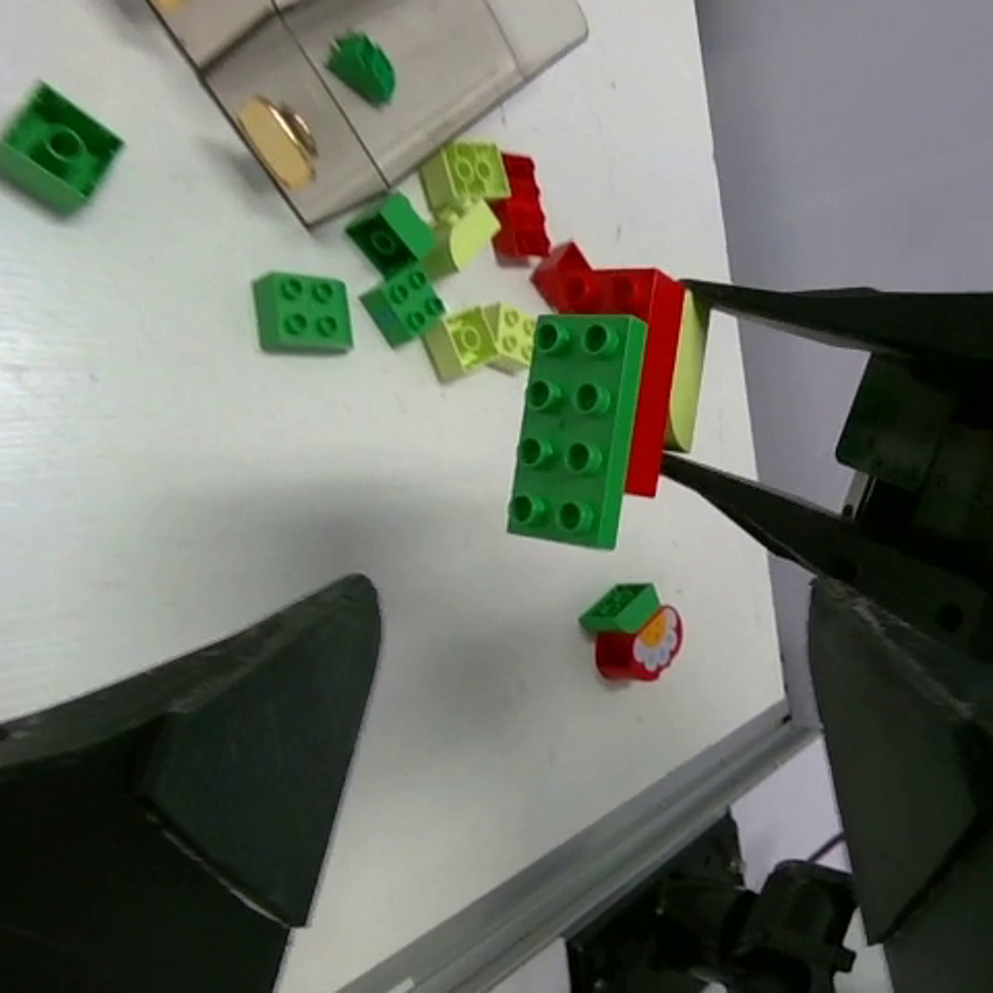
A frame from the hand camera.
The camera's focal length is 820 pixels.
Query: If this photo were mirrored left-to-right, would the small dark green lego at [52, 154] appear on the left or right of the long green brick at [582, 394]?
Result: Right
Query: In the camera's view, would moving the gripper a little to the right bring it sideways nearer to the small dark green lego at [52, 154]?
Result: No
